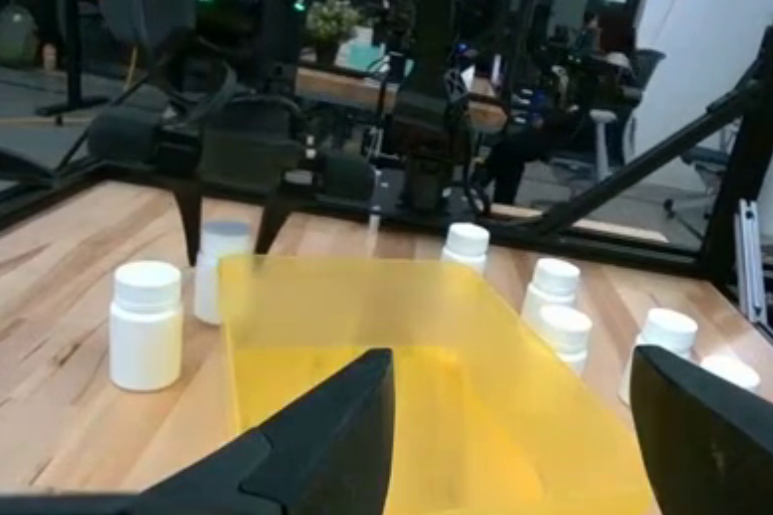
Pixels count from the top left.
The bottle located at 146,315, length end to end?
About 0.078 m.

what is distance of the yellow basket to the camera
Estimated at 0.388 m.

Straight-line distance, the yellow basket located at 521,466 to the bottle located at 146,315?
That's roughly 0.236 m.

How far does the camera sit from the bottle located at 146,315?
Somewhere near 0.364 m.

